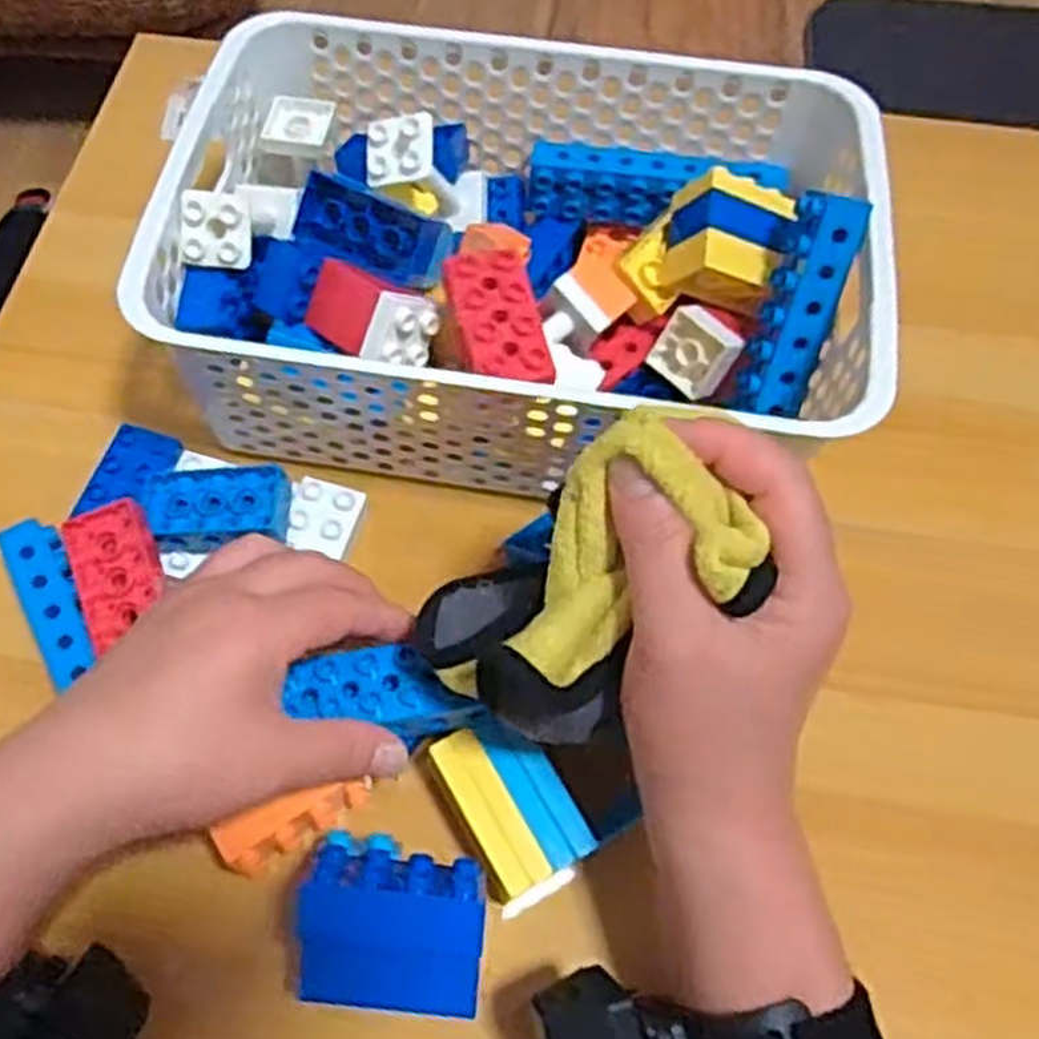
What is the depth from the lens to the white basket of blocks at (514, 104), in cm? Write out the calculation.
Edge pixels: (137, 226), (896, 309)
Real size parallel to the image plane ≈ 36.1 cm
Apparent size = sqrt((896 - 137)^2 + (309 - 226)^2) = 764 px
Focal length ≈ 1010 px
Distance from the camera = focal length * real size / apparent size = 1010 * 36.1 / 764 = 47.7 cm
